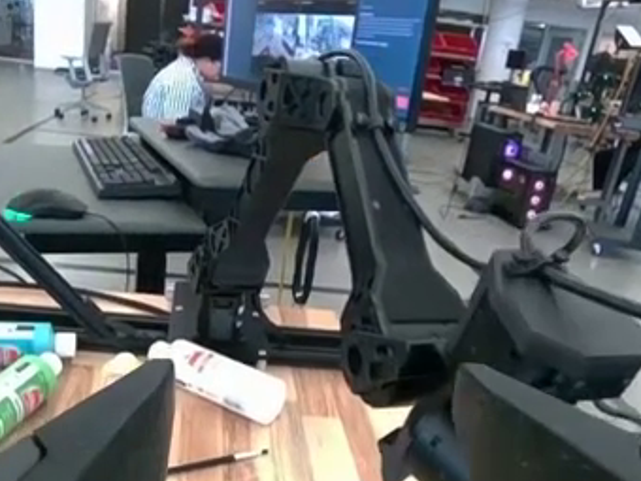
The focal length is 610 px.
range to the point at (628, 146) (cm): 485.3
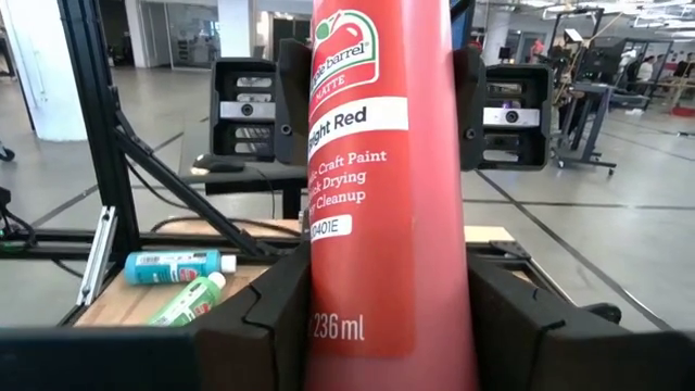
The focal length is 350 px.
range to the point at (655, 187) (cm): 385.9
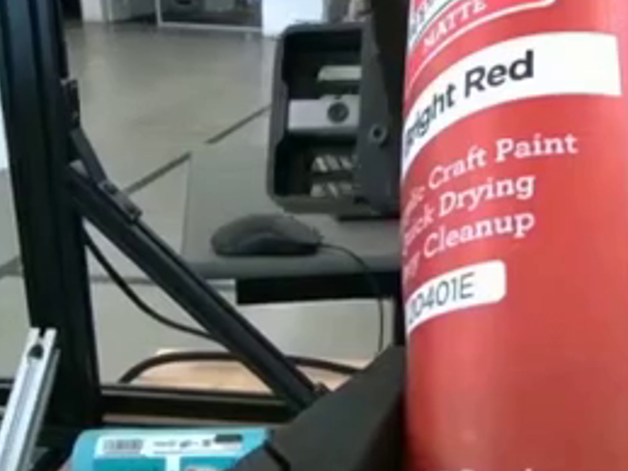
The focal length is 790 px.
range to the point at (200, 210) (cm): 107.1
